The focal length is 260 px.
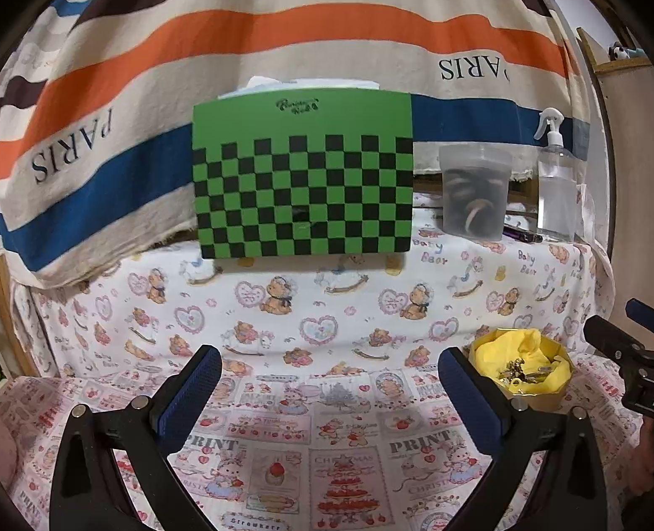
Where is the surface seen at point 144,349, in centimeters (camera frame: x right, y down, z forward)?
(-22.2, 10.0, 24.3)

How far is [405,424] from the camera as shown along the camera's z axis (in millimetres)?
187

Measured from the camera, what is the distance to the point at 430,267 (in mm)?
231

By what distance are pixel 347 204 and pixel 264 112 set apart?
0.095 m

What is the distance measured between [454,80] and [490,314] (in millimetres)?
317

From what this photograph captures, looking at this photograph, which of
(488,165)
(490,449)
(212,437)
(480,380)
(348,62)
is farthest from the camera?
(348,62)

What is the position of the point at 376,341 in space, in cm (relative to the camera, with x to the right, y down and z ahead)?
(4.9, 7.6, 24.7)

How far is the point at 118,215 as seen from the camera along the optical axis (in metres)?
0.197

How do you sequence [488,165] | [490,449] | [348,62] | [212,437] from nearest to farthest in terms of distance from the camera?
[490,449]
[212,437]
[488,165]
[348,62]

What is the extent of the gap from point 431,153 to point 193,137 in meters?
0.280

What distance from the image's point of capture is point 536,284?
0.772 feet

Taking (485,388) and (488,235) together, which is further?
(488,235)

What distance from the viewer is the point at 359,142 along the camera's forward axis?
17.4 centimetres

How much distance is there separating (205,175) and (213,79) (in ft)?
0.470

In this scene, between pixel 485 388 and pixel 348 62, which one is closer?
pixel 485 388

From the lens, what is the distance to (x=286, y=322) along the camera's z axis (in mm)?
237

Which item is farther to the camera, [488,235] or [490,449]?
[488,235]

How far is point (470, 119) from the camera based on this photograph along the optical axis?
0.270 meters

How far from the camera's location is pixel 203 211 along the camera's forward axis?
0.186 metres

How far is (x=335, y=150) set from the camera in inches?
6.89

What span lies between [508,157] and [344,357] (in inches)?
11.29

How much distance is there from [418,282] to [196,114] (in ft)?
0.808

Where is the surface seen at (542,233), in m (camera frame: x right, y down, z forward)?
(0.328, -0.052, 0.288)
